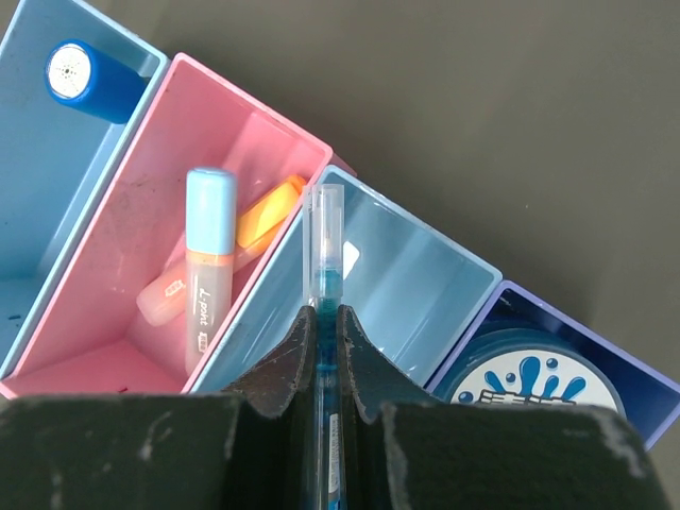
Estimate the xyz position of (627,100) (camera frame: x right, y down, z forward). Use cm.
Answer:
(13.6, -7.5, 19.4)

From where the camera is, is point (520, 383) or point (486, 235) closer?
point (520, 383)

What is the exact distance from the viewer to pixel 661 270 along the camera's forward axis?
0.648 feet

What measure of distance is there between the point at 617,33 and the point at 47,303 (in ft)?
0.938

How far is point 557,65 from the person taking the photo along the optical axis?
0.651 feet

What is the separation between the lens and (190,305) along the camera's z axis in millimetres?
215

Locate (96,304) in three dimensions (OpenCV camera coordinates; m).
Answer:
(-0.121, 0.023, 0.205)

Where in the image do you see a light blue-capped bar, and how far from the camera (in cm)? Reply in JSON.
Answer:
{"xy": [207, 266], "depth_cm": 20.3}

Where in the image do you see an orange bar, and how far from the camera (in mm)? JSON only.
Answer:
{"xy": [271, 213], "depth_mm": 207}

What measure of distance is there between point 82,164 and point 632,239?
0.299 meters

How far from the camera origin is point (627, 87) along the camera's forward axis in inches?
7.63

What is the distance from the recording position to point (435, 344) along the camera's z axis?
6.77 inches

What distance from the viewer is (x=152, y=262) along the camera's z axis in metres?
0.227

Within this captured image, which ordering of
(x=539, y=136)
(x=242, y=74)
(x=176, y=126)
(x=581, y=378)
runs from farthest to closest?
(x=242, y=74)
(x=539, y=136)
(x=176, y=126)
(x=581, y=378)

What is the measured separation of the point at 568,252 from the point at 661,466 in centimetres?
11.6

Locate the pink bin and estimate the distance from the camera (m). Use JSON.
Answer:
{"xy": [96, 319], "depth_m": 0.212}

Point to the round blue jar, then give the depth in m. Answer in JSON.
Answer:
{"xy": [531, 377], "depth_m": 0.142}

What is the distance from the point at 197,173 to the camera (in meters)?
0.188

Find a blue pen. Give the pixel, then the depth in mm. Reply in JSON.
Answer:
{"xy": [324, 239], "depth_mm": 138}

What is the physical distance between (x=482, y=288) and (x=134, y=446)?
0.136 metres

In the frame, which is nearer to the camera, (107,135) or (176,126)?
(176,126)

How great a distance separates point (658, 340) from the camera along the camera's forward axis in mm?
200
